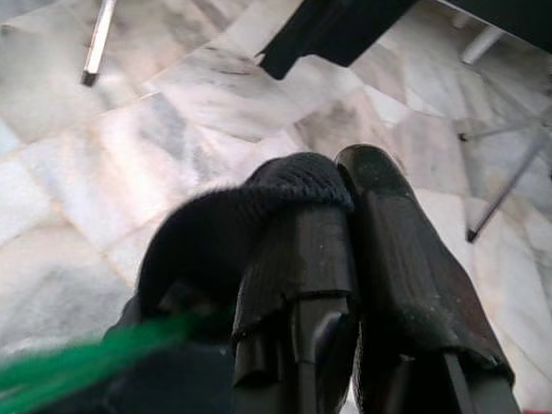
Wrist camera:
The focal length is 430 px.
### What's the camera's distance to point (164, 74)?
~1.017 meters

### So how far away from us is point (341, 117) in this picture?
~1.193 meters

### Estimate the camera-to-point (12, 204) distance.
~0.764 meters

